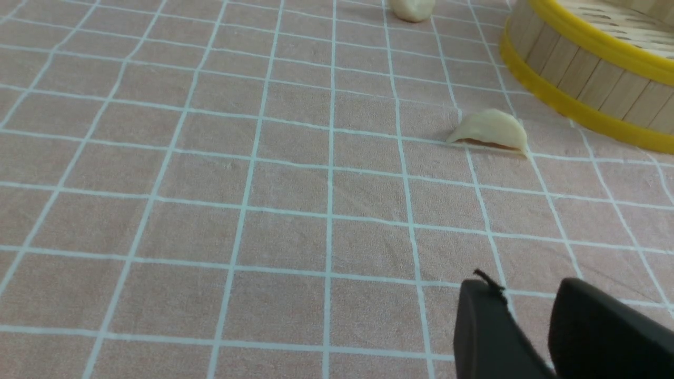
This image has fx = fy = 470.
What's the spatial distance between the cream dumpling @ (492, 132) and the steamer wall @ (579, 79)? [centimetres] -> 8.9 centimetres
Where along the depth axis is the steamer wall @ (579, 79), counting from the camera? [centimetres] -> It's about 36.0 centimetres away.
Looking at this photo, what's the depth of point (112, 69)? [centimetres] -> It's about 32.6 centimetres away.
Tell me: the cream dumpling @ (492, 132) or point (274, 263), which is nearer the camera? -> That would be point (274, 263).
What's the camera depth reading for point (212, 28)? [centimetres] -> Roughly 38.4 centimetres from the viewpoint.
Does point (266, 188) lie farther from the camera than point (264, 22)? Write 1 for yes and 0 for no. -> 0
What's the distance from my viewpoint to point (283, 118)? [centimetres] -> It's about 31.8 centimetres away.
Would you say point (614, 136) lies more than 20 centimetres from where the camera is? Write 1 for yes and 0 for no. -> 1
